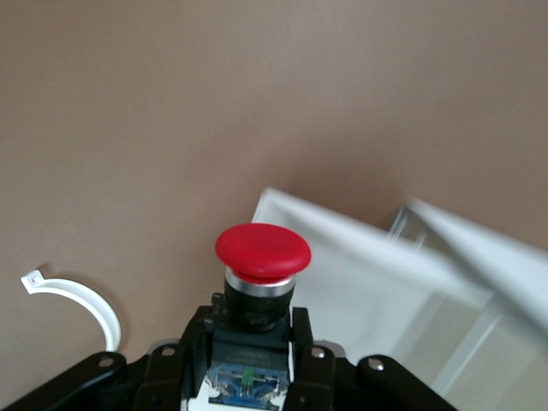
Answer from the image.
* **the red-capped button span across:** 37 millimetres
